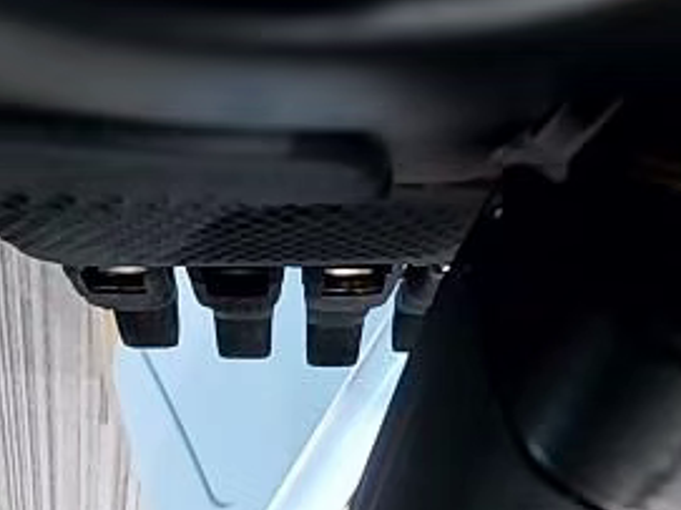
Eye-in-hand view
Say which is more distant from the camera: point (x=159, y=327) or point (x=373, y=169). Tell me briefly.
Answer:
Point (x=159, y=327), by depth.
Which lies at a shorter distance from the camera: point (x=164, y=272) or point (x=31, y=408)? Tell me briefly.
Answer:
Should be point (x=164, y=272).
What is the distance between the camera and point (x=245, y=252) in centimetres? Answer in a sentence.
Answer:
I'd say 8.9 cm.
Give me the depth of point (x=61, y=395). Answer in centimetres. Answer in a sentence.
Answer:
It's 82.3 cm away.
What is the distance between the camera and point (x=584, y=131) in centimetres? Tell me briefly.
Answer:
Somewhere near 5.5 cm.
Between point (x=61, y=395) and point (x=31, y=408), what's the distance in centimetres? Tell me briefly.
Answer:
Close to 3.7 cm.
